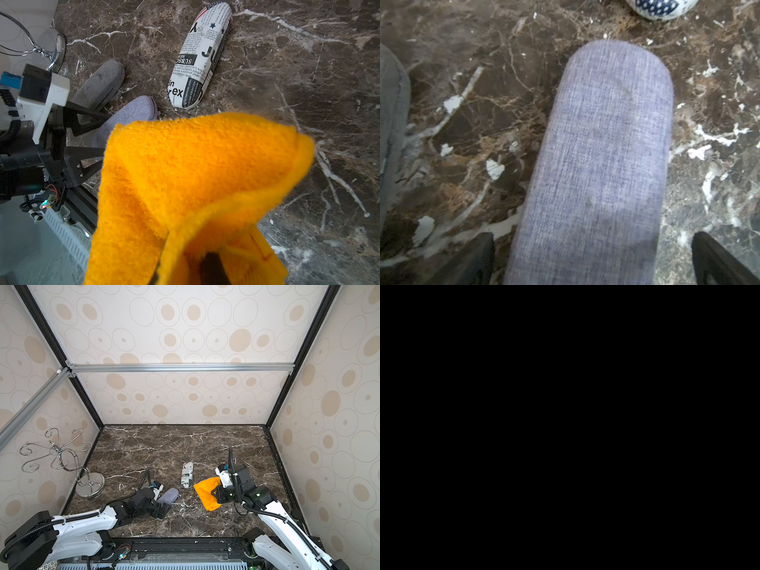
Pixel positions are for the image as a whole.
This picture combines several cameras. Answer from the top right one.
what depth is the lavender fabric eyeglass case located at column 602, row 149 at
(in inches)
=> 3.6 in
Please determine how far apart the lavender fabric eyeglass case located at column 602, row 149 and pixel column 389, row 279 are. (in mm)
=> 109 mm
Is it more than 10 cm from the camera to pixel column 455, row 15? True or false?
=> true
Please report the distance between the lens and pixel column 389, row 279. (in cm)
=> 10.6 cm
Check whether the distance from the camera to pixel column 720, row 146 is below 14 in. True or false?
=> true
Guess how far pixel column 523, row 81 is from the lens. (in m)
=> 0.124 m
